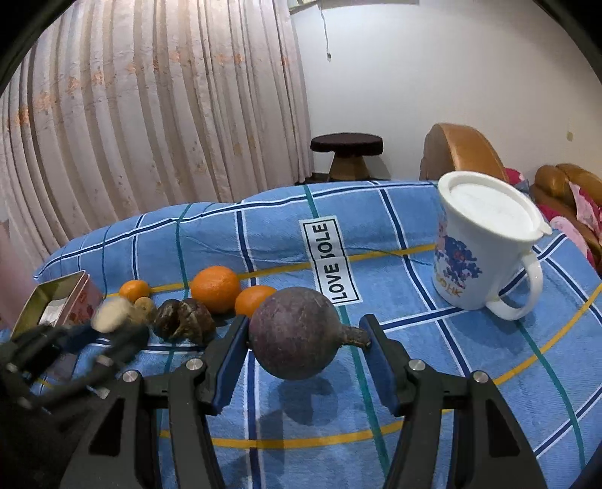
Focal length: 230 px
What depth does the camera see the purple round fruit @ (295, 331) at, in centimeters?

Approximately 9.3 centimeters.

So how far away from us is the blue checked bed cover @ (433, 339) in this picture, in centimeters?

Close to 15.4 centimeters.

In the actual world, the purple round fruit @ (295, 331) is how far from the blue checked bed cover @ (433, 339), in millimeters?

Best guess: 126 millimeters.

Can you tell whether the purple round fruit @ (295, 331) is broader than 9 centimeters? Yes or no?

no

